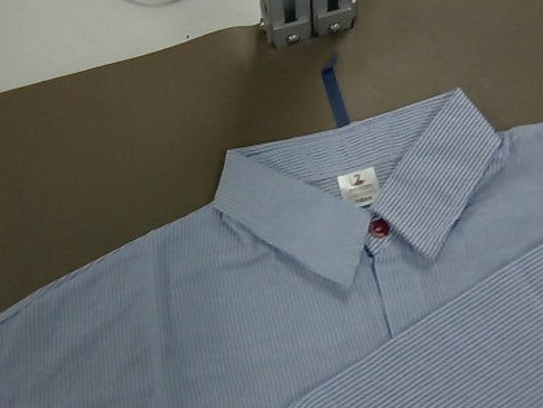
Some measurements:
### From the camera's point of view, is point (490,31) more than 100 cm away? Answer yes or no.
no

### how far apart point (264,184) and point (242,314)
(Unit: centimeters)
8.7

### Find the difference in distance from the camera, point (22,21) versus point (14,310). (Unit: centimeters)
24.2

### Checking: how far is point (242,314) from my camera right now, in centimeters?
37.5

### So how far away from us is point (13,381) in this picture, in centimeters?
37.2

### What's the depth of point (264,184) in this frame, in centimeters?
40.3

### does point (292,222) sit further than 97 cm away from the lens
Answer yes or no.
no

